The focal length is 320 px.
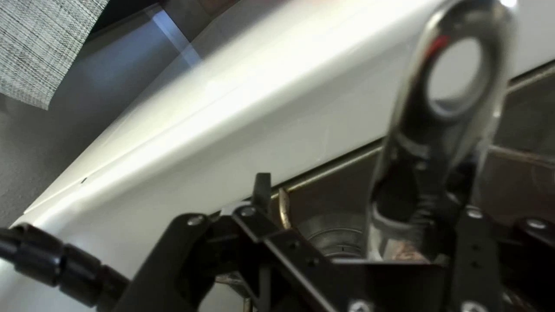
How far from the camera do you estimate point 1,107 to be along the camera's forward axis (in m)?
0.505

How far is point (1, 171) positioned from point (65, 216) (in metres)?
0.325

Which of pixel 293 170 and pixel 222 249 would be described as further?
pixel 293 170

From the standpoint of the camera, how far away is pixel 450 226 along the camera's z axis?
0.406 ft

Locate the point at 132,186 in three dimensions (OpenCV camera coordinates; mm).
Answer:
(-113, 23, 245)

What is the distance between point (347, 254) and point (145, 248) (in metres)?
0.183

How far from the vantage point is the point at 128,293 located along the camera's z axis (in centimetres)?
8.0

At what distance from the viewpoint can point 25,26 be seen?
0.386 meters

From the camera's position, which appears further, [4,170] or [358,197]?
[4,170]

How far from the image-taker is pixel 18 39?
0.393 m

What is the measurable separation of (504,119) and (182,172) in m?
0.222

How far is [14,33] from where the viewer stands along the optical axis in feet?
1.275

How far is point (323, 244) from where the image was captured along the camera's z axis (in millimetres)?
283

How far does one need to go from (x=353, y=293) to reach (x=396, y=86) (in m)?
0.153

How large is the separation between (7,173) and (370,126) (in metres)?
0.546

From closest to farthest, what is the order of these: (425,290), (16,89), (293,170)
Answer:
(425,290)
(293,170)
(16,89)

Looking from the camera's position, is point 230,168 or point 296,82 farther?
point 230,168

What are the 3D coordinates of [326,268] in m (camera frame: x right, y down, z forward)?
(0.012, 0.029, 0.083)

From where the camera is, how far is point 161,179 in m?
0.241

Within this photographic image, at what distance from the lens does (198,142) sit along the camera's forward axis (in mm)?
222

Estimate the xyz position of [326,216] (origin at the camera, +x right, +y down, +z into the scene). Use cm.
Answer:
(3.9, 4.9, 26.3)

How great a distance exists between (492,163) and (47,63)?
502mm

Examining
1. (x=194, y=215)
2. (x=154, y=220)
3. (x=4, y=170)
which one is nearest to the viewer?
(x=194, y=215)
